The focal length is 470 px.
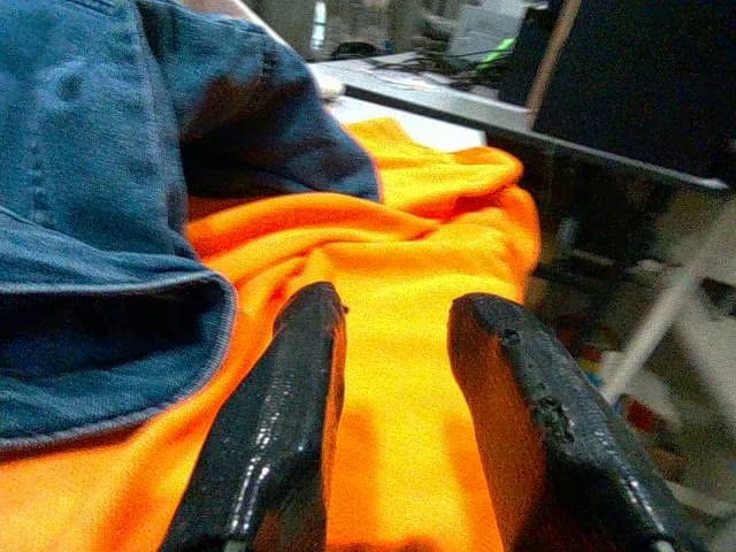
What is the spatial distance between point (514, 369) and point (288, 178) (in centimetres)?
21.5

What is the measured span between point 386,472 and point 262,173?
183 millimetres

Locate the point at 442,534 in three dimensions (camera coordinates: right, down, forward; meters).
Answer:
(0.018, 0.064, 0.111)

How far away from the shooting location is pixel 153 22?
174 millimetres

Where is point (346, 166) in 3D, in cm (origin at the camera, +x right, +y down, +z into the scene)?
(-1.3, -6.1, 27.0)

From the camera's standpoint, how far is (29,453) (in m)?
0.11

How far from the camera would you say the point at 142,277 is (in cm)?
13.7

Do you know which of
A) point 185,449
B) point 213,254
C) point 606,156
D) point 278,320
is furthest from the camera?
point 606,156

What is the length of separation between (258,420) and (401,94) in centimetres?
83.3

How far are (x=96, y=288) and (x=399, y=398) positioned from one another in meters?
0.10

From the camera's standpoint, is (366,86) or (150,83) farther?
(366,86)

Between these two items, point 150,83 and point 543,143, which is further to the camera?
point 543,143

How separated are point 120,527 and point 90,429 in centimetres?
2.8

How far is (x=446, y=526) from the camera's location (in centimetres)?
11.3

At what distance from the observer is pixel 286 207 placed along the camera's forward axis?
0.23 m

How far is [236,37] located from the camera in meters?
0.20

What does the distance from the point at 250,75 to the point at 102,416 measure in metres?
0.15

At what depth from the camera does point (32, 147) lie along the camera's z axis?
0.481 feet

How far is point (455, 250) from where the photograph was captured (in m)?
0.27

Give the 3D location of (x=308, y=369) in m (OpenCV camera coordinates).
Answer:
(-0.009, 0.015, 0.068)

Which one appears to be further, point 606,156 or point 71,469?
point 606,156

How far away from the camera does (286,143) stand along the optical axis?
0.809ft

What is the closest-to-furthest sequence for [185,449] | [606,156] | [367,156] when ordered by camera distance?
[185,449]
[367,156]
[606,156]
